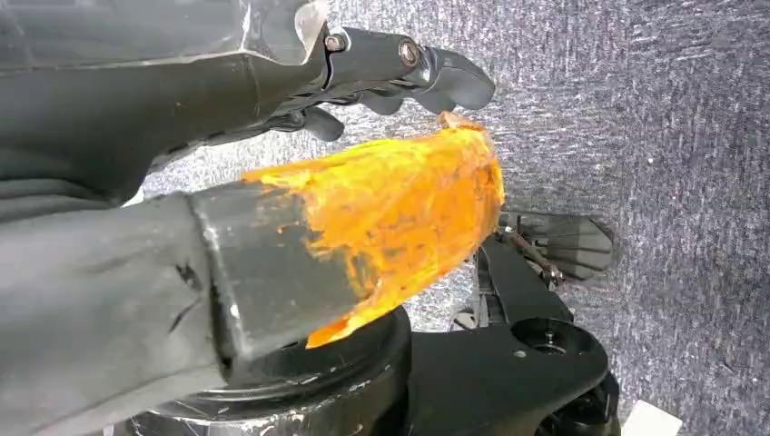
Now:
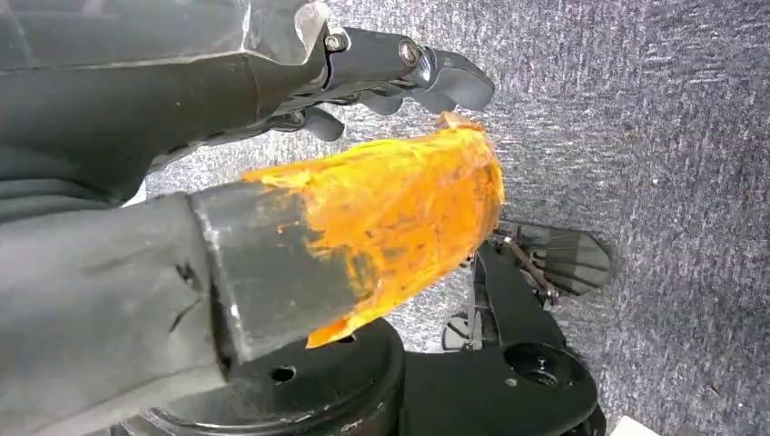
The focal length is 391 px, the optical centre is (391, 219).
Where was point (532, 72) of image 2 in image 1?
[520, 62]
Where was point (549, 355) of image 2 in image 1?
[557, 329]
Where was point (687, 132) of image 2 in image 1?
[679, 109]
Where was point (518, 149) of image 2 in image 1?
[513, 139]
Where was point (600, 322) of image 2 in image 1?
[607, 307]
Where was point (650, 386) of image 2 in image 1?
[662, 367]
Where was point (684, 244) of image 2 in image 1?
[684, 221]
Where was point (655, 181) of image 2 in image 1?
[650, 160]
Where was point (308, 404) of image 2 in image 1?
[314, 367]
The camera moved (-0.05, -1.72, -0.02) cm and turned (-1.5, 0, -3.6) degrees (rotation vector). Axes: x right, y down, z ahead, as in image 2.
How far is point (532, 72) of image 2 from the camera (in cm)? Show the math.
Same point in image 1: (520, 62)
Lens distortion: small
Without the rotation = (520, 62) rotated by (1.5, 0, 3.6) degrees = (531, 59)
Disparity in y = 59 − 72 = -13 px
Pixels from centre = 59 − 219 = -160 px
Depth = (focal length × move down − pixels from centre × move ahead) / disparity = (391 × (-1.72) − (-160) × (-0.02)) / (-13) = (-672.52 − 3.2) / (-13) = -675.72 / (-13) = 52.0 cm
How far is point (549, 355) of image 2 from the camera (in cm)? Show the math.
Same point in image 1: (557, 329)
Lens distortion: small
Without the rotation = (557, 329) rotated by (1.5, 0, 3.6) degrees = (549, 328)
Disparity in y = 328 − 355 = -27 px
Pixels from centre = 328 − 219 = 109 px
Depth = (focal length × move down − pixels from centre × move ahead) / disparity = (391 × (-1.72) − 109 × (-0.02)) / (-27) = (-672.52 − (-2.18)) / (-27) = -670.34 / (-27) = 24.8 cm
